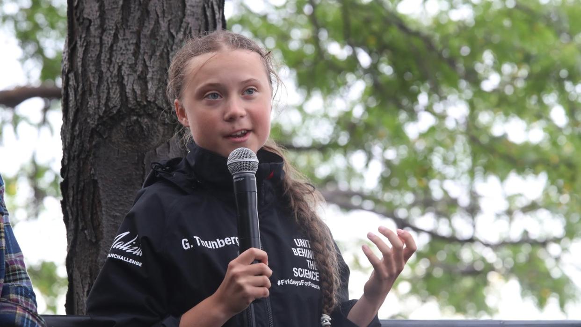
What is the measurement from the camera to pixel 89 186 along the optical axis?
19.6ft

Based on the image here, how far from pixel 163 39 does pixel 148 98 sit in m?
0.34

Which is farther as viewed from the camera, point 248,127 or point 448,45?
point 448,45

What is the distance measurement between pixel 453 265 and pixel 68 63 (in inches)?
736

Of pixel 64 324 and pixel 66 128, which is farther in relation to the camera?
pixel 66 128

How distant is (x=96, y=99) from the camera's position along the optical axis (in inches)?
236

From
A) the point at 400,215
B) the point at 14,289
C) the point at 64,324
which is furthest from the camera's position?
the point at 400,215

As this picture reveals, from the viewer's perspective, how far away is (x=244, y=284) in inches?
143

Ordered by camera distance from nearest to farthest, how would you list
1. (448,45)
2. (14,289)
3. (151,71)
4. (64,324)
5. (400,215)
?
(14,289)
(64,324)
(151,71)
(448,45)
(400,215)

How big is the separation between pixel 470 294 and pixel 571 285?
2.81 meters

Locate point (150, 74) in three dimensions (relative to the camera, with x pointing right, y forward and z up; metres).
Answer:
(-0.60, 6.07, 0.38)

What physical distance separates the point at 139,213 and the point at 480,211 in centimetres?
2000

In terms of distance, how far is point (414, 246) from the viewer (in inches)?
176

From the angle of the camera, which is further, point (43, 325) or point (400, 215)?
point (400, 215)

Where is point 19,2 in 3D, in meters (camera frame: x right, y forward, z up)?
(-2.90, 15.17, 1.72)

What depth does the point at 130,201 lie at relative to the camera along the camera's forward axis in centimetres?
595

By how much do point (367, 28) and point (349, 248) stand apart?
53.0ft

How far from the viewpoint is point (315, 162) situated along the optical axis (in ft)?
82.9

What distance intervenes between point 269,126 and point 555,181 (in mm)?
11164

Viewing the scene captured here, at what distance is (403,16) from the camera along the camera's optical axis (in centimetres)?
1667

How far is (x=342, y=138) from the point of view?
59.5ft

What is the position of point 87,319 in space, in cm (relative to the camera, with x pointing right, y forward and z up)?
(-62, 433, -48)

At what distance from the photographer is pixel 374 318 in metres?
4.96
